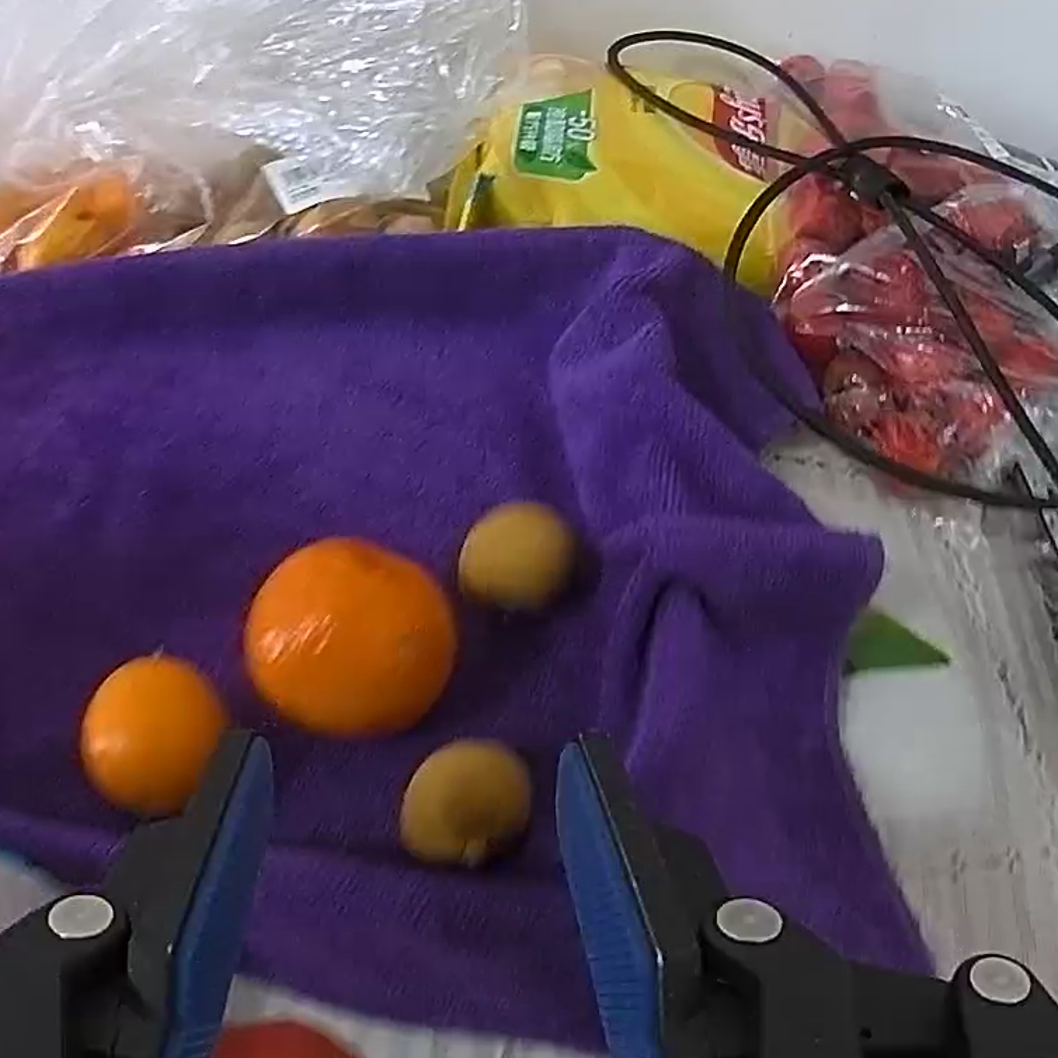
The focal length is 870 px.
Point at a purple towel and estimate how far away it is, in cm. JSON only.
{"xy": [188, 397], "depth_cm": 28.2}
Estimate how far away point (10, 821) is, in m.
0.152
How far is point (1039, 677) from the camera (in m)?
0.173
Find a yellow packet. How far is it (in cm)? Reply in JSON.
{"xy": [609, 159], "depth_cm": 26.9}
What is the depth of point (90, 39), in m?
0.270
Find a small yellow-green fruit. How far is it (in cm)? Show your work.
Location: (469, 800)
Edges: (402, 804), (531, 804)
Size in pixels = 531 − 402 = 129 px
Actual size ≈ 2.5 cm
Depth = focal length × actual size / size in pixels = 870 × 2.5 / 129 = 16.9 cm
